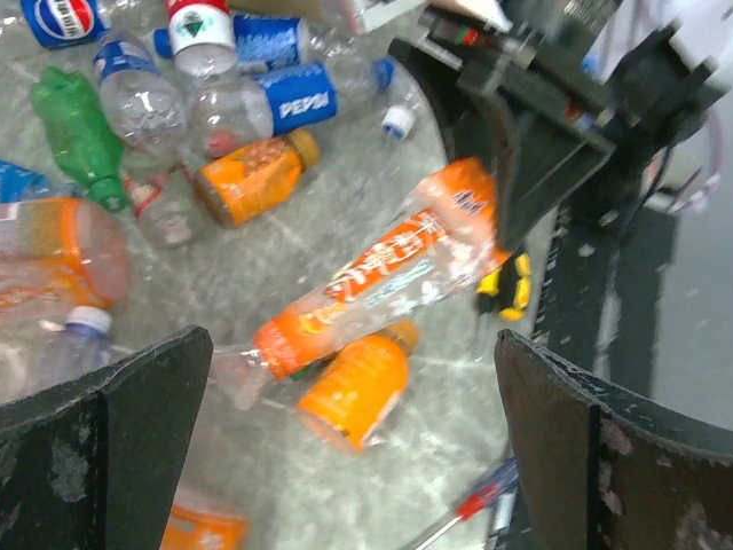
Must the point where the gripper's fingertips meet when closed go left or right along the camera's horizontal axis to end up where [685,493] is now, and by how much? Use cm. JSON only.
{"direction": "right", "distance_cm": 4.3}

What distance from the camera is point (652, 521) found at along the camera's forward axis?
0.066 meters

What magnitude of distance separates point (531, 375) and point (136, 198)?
1.358 feet

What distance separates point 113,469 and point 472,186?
24.2cm

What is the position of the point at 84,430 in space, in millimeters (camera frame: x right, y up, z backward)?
(-49, -27, -85)

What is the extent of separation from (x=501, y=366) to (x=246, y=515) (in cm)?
33.3

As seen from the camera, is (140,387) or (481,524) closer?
(140,387)

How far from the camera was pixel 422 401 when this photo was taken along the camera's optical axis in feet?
1.437

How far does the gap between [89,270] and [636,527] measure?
0.408m

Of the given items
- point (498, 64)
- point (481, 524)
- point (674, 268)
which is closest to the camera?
point (498, 64)

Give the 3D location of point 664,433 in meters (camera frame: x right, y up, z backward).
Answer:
(0.044, -0.023, -0.071)

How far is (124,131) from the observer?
0.415m

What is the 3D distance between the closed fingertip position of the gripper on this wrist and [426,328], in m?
0.323

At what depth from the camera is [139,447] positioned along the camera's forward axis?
10.5cm

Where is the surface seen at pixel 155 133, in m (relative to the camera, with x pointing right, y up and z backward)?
(-0.181, 0.121, -0.424)

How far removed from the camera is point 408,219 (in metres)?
0.277

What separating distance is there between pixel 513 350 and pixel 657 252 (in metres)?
0.461

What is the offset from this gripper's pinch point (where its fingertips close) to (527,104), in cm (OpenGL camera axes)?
(7.7, 9.5, -7.2)

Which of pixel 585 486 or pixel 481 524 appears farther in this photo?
pixel 481 524

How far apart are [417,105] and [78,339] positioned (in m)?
0.413

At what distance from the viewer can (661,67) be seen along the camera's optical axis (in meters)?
0.416

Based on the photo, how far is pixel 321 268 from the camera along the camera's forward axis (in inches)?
18.99

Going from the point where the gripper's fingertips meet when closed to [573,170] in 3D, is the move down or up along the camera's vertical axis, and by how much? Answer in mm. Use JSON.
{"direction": "up", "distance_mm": 76}

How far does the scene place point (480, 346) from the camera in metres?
0.460

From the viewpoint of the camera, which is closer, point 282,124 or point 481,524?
point 481,524

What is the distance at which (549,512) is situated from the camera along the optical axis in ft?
0.336

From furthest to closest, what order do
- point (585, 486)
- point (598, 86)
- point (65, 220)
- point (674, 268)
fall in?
point (674, 268)
point (65, 220)
point (598, 86)
point (585, 486)
